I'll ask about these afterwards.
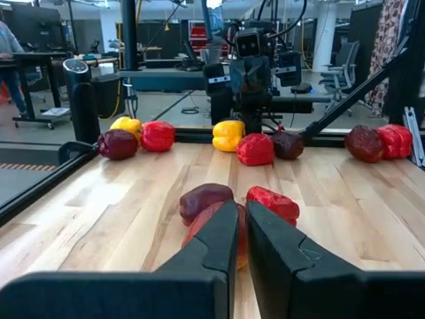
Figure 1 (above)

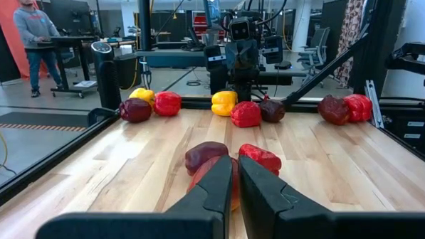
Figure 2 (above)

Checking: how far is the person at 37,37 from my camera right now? 3.09 meters
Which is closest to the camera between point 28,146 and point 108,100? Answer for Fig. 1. point 28,146
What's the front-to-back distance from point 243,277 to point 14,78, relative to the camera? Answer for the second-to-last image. 3.04 meters
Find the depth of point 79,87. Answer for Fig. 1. 1.38 meters
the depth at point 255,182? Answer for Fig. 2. 0.08 meters
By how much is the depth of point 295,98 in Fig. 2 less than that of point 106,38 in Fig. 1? 4.19 meters
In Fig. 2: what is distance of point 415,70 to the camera 0.65 meters
